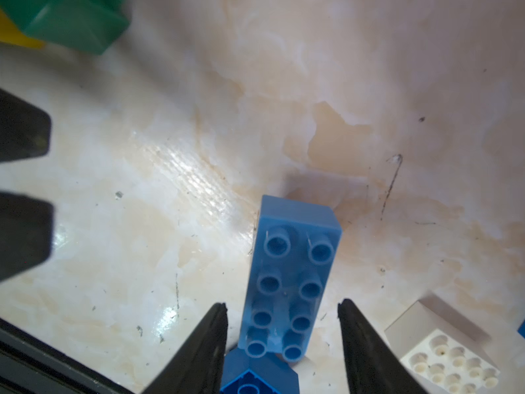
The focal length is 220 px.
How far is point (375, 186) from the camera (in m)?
0.12
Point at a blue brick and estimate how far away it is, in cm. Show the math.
Pixel: (298, 236)
Edges: (249, 274), (324, 287)
Span in pixels = √((324 - 249)² + (287 - 274)²) = 76 px
Physical span ≈ 3.0 cm
Distance from the camera = focal length · physical span / span in pixels = 220 · 3.0 / 76 = 8.7 cm
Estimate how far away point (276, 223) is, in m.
0.08
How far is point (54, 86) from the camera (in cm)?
9.8
